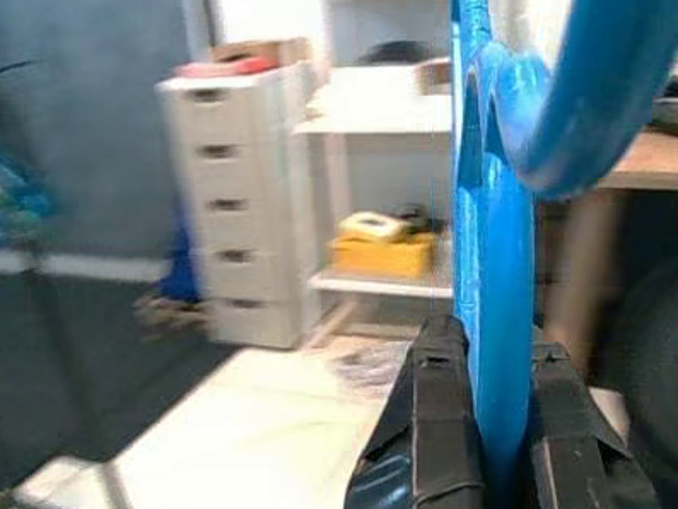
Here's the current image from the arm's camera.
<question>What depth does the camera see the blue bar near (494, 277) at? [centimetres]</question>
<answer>6.7 centimetres</answer>
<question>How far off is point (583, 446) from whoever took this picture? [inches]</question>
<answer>2.7 inches</answer>
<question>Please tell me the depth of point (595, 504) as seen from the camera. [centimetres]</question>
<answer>6.2 centimetres</answer>
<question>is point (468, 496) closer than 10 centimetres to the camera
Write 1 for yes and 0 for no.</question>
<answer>1</answer>
